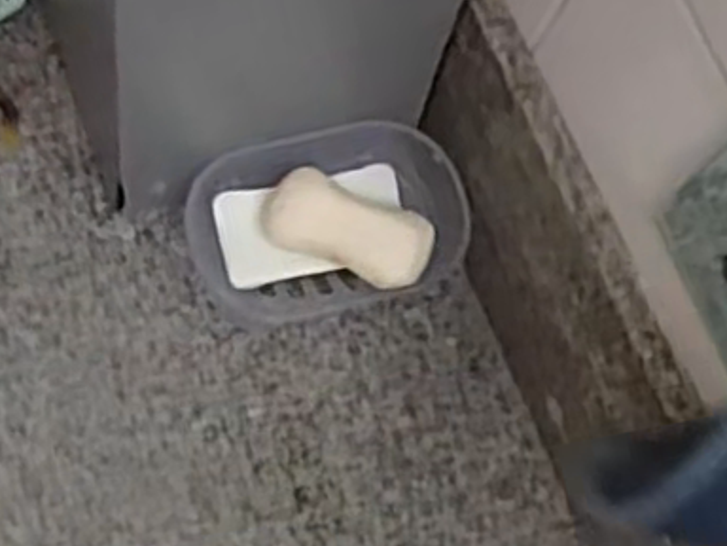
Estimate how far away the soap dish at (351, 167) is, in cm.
70.1
